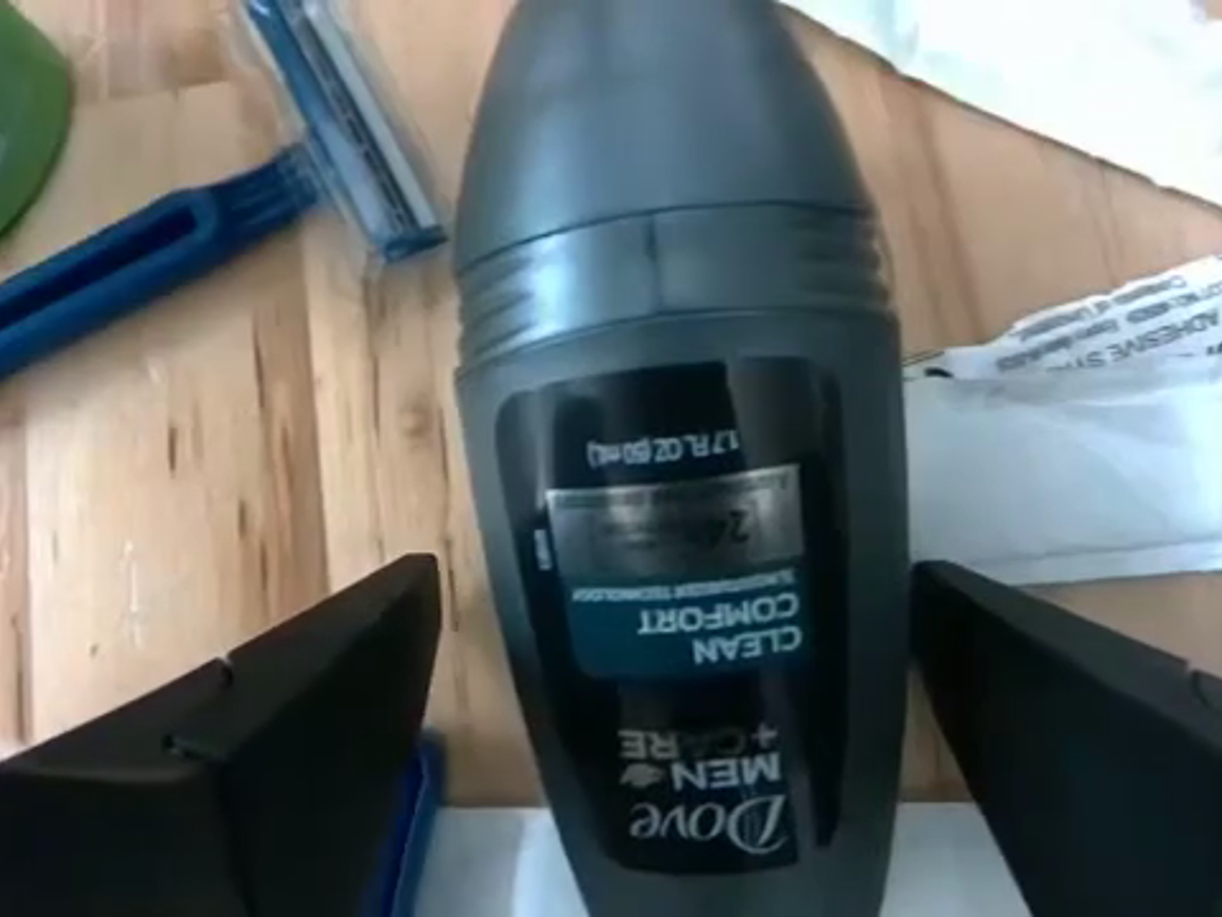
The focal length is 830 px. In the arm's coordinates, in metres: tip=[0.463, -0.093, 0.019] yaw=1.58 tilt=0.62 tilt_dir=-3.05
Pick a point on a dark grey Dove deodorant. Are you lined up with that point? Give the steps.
Dark grey Dove deodorant: pixel (678, 485)
Going straight down, the gripper lands at: (682, 609)
Offset right in the picture ≈ -0.001 m
Offset up in the picture ≈ 0.007 m
Picture right, in the arm's axes = (cos(yaw), sin(yaw)) = (cos(1.58), sin(1.58)) = (-0.009, 1.000)
Picture up, in the arm's axes = (-sin(yaw), cos(yaw)) = (-1.000, -0.009)
Move = offset right × picture right + offset up × picture up = -0.001 × (-0.009, 1.000) + 0.007 × (-1.000, -0.009) = (-0.007, -0.001) m
Goal = tip + move = (0.463, -0.093) + (-0.007, -0.001) = (0.456, -0.094) m
Distance to move = √((-0.007)² + (-0.001)²) = 0.007 m
Lined up (within 0.02 m)? 0.007 < 0.02, so yes
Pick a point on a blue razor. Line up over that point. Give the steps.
Blue razor: pixel (67, 294)
Going straight down, the gripper lands at: (682, 609)
Offset right in the picture ≈ -0.087 m
Offset up in the picture ≈ 0.043 m
Picture right, in the arm's axes = (cos(yaw), sin(yaw)) = (cos(1.58), sin(1.58)) = (-0.009, 1.000)
Picture up, in the arm's axes = (-sin(yaw), cos(yaw)) = (-1.000, -0.009)
Move = offset right × picture right + offset up × picture up = -0.087 × (-0.009, 1.000) + 0.043 × (-1.000, -0.009) = (-0.042, -0.087) m
Goal = tip + move = (0.463, -0.093) + (-0.042, -0.087) = (0.421, -0.180) m
Distance to move = √((-0.042)² + (-0.087)²) = 0.097 m
Lined up to begin with (within 0.02 m)? 0.097 ≥ 0.02, so no
